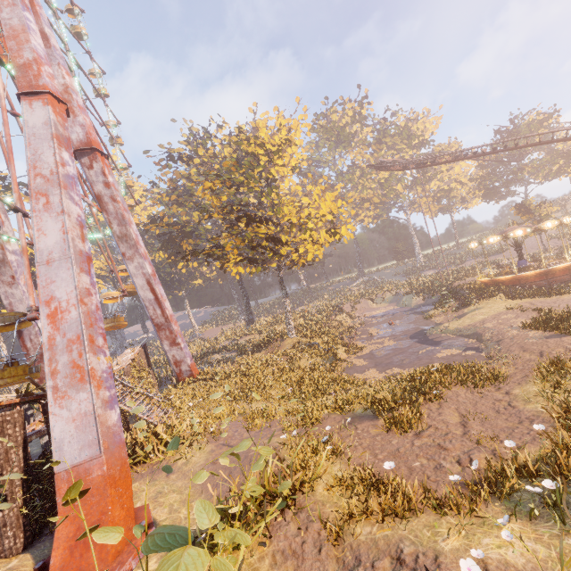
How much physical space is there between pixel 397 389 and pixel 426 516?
5517mm

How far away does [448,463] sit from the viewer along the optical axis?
6.59 meters

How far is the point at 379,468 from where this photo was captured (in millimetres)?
6957

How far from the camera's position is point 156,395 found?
14.1 metres

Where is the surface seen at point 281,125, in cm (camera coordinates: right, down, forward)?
(-30, -1203, 2145)

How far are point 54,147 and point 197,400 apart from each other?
13.5m

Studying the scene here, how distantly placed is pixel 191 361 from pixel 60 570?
1514cm

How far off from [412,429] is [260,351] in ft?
60.6

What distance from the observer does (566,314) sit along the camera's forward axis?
554 inches

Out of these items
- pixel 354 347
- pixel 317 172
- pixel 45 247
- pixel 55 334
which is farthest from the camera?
pixel 317 172

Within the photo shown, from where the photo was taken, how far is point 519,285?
985 inches

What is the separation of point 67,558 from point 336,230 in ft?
70.7

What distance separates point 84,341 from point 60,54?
17647 millimetres

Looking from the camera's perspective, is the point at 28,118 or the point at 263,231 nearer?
the point at 28,118

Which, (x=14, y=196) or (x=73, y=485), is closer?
(x=73, y=485)

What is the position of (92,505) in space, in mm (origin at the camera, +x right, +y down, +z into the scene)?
(-4488, 5109, 6633)

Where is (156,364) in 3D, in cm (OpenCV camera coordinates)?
(-1490, 913, 3300)

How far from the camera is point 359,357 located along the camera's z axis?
61.9 ft

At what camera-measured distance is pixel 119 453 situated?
743 centimetres

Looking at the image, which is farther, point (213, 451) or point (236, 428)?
point (236, 428)

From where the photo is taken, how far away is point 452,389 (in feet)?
32.7

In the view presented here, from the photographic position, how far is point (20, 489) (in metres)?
7.41

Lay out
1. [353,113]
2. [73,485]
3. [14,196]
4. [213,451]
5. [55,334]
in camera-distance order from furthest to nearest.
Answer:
[353,113], [14,196], [213,451], [55,334], [73,485]
